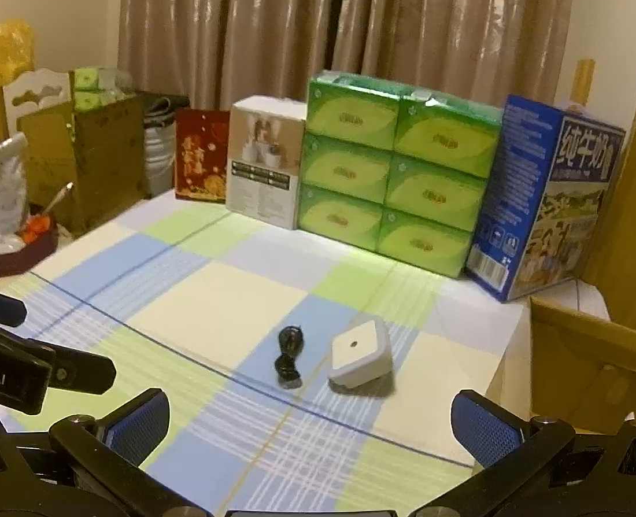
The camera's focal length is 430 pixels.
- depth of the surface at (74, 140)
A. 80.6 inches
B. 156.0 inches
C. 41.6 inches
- C.
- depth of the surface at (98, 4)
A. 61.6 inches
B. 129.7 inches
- A.
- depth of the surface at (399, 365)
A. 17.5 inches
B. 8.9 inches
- A.
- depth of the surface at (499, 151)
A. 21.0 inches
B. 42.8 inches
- A.
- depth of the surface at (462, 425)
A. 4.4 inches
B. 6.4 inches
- A.
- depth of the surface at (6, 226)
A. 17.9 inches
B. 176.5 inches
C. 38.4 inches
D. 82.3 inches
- C.
